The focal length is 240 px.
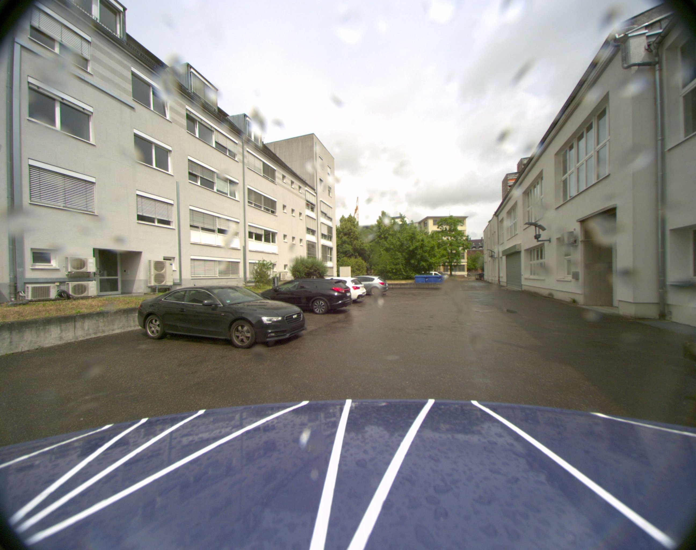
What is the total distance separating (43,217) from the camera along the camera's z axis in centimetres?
922

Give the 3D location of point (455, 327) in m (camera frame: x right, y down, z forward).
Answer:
(3.07, 1.44, 7.10)

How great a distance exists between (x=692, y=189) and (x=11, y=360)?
15.9 meters

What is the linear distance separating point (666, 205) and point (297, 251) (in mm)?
25222

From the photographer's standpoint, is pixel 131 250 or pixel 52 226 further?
pixel 131 250

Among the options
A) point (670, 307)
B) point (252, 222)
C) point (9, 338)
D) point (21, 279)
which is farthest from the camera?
point (252, 222)

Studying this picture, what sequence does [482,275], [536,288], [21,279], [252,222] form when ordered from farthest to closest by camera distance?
[482,275], [252,222], [536,288], [21,279]

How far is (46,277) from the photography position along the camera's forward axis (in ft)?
30.4

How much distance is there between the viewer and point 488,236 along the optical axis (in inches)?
1503

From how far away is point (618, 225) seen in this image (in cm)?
769

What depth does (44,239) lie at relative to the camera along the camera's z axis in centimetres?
924

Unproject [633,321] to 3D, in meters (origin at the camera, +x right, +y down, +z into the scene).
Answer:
(8.15, 1.26, 7.01)

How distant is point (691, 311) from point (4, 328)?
1599 centimetres

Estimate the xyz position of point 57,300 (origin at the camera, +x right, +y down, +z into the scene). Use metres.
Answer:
(-11.16, 0.86, 9.35)

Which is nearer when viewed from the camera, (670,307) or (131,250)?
(670,307)

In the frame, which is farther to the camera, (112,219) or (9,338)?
(112,219)

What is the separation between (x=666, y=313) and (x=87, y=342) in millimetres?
15524

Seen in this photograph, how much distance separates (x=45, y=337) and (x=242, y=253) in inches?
553

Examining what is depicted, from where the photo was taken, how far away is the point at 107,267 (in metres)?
13.2

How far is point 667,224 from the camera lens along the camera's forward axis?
6624 mm

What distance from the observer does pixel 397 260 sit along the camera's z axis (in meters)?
30.3

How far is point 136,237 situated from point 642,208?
19.6 metres

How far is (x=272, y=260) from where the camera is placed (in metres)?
22.8
